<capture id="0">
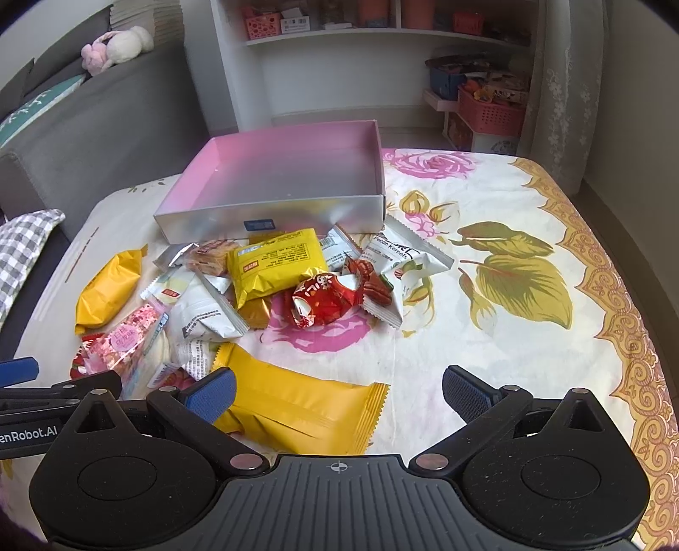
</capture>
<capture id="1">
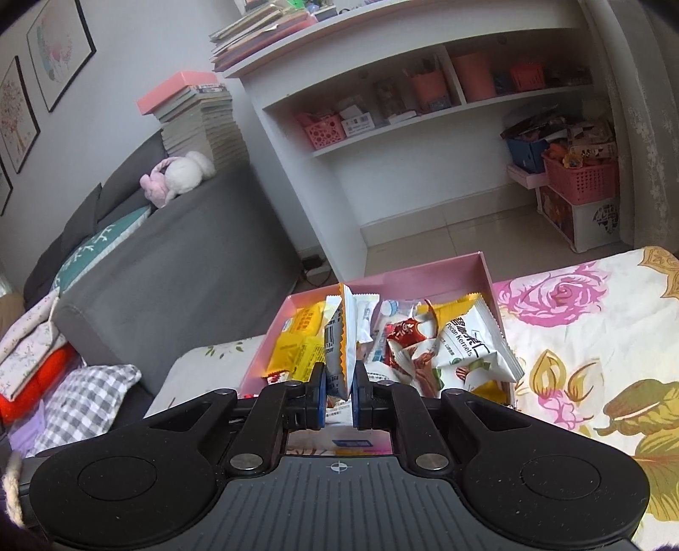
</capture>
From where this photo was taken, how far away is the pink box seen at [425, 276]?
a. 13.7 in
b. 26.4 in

a. 13.7 in

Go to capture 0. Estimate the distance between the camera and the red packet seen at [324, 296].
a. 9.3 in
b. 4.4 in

a. 9.3 in

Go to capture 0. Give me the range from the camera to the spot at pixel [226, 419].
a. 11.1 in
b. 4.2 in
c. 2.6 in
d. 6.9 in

d. 6.9 in

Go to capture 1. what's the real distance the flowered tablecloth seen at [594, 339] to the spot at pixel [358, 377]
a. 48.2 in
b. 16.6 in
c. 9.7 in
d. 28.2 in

c. 9.7 in

